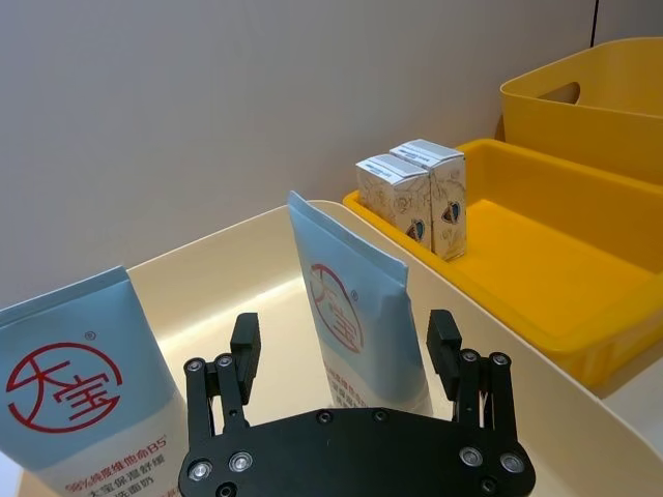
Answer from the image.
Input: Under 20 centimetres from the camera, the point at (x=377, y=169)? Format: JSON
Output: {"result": false}
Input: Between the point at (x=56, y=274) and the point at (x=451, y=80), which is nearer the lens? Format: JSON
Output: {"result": "point at (x=56, y=274)"}
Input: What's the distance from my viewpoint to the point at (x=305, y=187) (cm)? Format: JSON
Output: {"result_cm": 38.8}
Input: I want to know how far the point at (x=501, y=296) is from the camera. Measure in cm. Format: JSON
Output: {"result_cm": 33.8}
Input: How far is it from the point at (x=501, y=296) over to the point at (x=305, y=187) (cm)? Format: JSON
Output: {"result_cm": 20.0}
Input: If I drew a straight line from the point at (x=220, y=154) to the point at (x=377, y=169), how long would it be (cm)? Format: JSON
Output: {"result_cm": 13.3}
